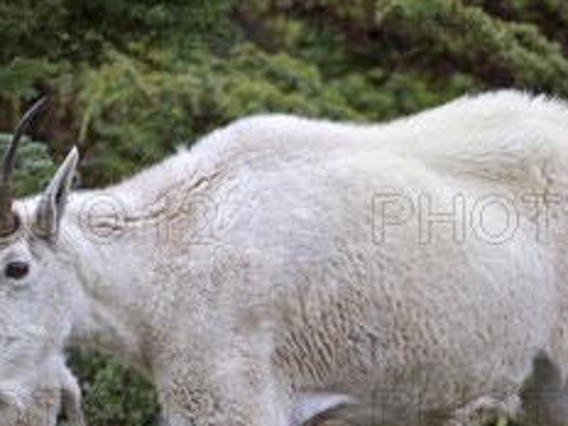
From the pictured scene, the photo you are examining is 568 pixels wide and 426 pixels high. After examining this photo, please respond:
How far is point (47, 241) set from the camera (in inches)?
683

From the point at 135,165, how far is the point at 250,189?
24.5ft

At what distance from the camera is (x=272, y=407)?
58.0ft

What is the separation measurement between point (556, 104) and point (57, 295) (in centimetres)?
377

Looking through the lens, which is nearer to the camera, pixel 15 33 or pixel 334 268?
pixel 334 268

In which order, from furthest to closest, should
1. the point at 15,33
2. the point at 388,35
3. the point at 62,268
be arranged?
1. the point at 388,35
2. the point at 15,33
3. the point at 62,268

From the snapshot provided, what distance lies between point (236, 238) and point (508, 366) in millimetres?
1616

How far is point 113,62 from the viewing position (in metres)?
24.3

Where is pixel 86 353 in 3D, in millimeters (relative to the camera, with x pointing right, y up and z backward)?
(-912, -651, -20707)

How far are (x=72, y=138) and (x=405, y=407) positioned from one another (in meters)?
8.68

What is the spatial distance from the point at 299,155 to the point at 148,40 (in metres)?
4.10

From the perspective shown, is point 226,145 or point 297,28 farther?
point 297,28

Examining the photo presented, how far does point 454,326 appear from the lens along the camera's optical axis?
1850cm

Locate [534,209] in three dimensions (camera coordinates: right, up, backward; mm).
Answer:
(1075, 15, -19257)

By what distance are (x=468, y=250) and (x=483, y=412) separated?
0.76 meters

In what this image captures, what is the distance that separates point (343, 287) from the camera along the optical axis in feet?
59.3

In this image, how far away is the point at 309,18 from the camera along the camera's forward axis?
29.1 meters

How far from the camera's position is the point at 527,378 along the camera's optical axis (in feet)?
63.1

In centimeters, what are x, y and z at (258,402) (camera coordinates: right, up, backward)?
(-10, -74, -1758)

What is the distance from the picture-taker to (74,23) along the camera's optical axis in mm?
22292

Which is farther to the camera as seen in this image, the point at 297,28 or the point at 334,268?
the point at 297,28

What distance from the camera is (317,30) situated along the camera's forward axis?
97.1 feet

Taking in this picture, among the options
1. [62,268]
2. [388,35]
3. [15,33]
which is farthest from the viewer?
[388,35]
